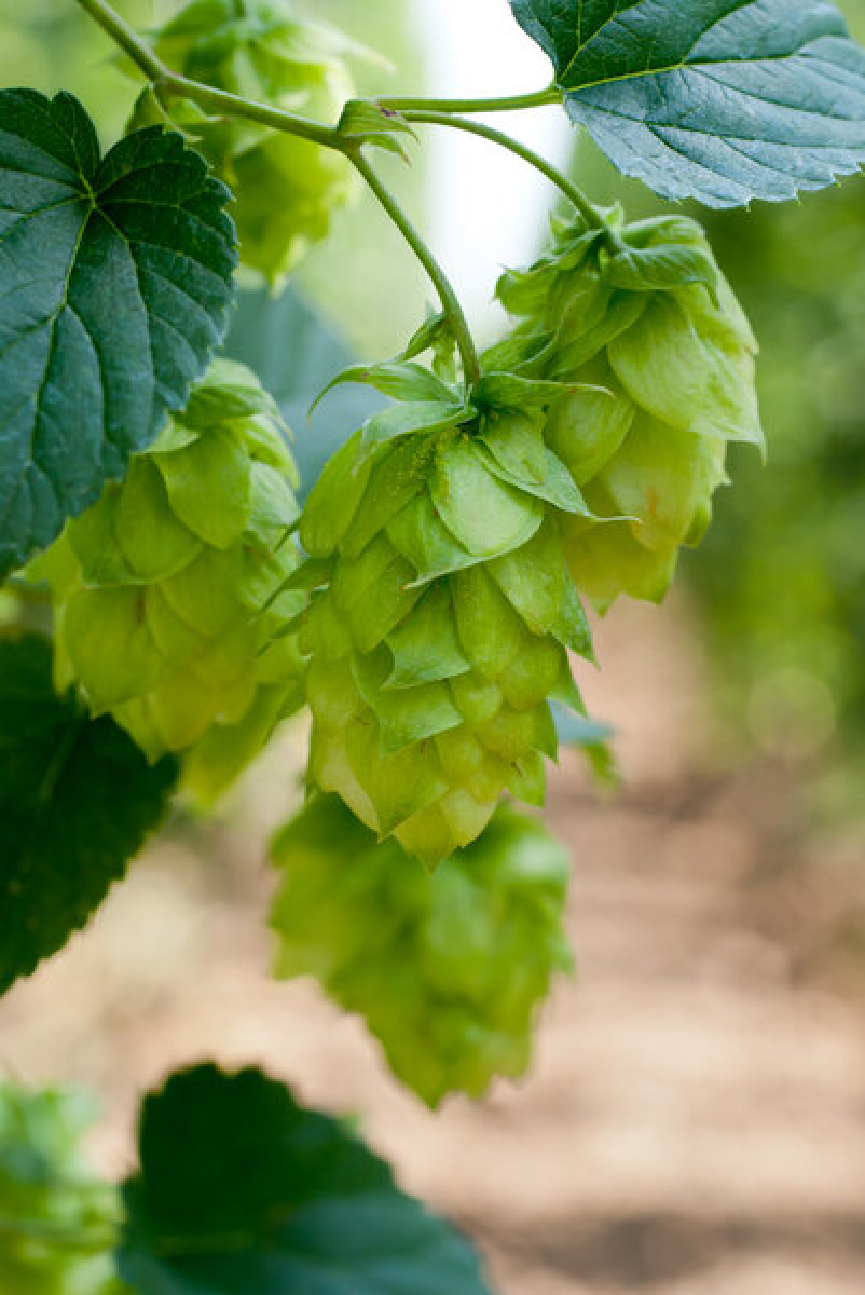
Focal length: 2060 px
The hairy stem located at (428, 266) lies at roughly 20 cm from the camera.
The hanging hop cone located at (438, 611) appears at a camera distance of 20 cm.
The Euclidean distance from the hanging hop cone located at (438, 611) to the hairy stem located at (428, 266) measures 3 cm.
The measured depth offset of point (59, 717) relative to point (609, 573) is 5 cm.
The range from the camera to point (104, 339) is 20 cm.
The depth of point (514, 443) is 19 cm.
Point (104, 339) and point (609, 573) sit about 5 cm from each other.
